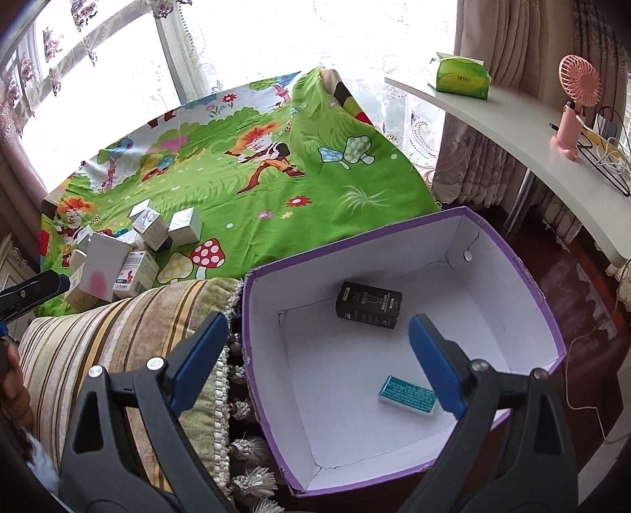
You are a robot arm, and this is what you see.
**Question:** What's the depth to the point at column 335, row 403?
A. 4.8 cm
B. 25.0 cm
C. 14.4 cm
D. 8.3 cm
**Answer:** B

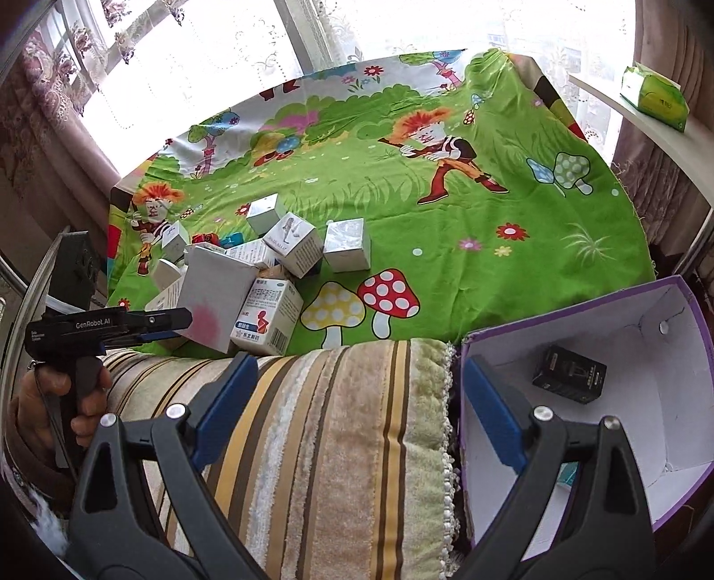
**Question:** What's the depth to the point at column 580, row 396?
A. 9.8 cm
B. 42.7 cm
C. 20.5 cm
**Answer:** C

